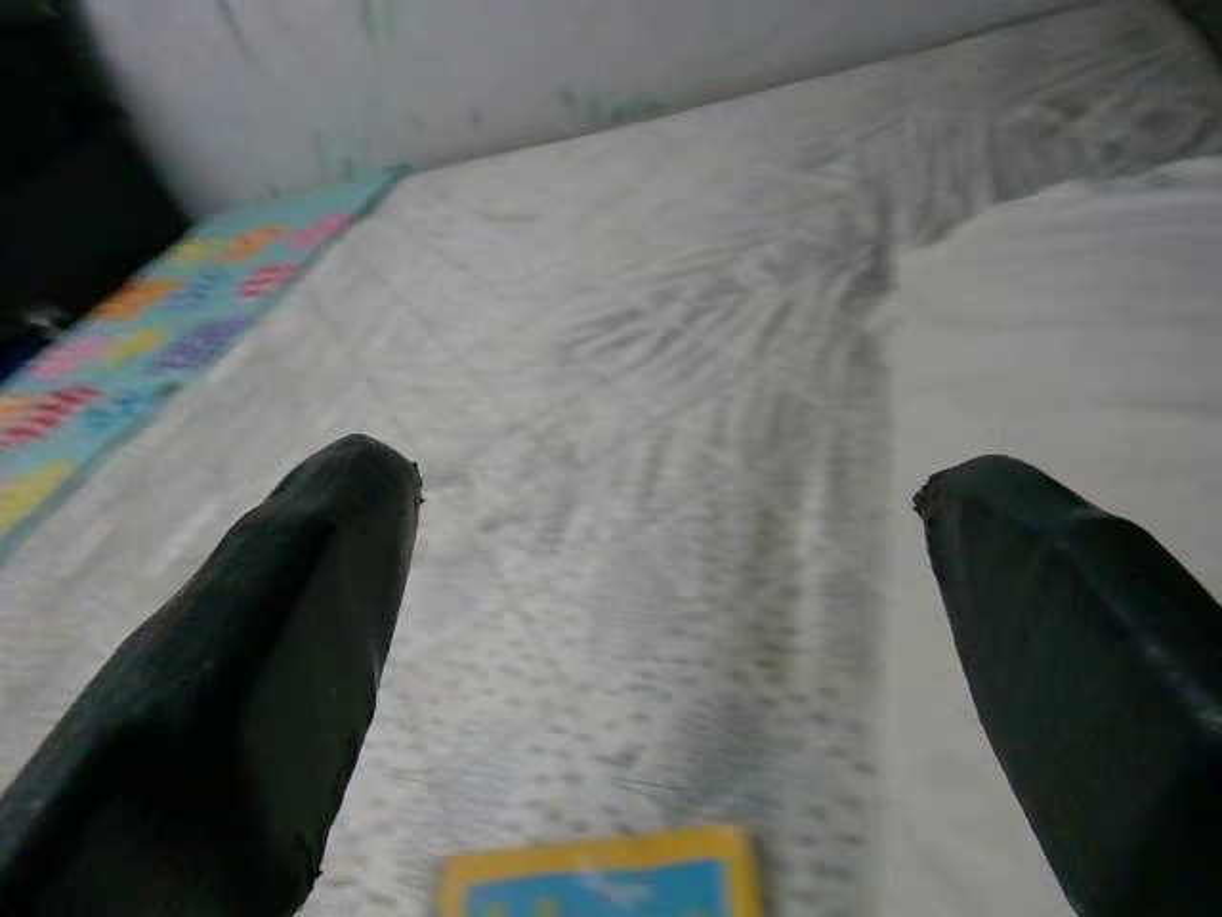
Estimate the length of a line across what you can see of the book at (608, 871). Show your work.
Actual size: about 17.0 cm
Edges: (440, 871), (758, 871)
Apparent size = 758 - 440 = 318 px
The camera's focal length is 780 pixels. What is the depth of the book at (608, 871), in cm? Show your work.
Distance from the camera = focal length * actual size / apparent size = 780 * 17.0 / 318 = 41.7 cm
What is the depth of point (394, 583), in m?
0.09
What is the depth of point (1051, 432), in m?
0.34
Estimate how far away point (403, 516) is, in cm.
9.7
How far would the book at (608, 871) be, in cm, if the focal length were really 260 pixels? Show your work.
Distance from the camera = focal length * actual size / apparent size = 260 * 17.0 / 318 = 13.9 cm
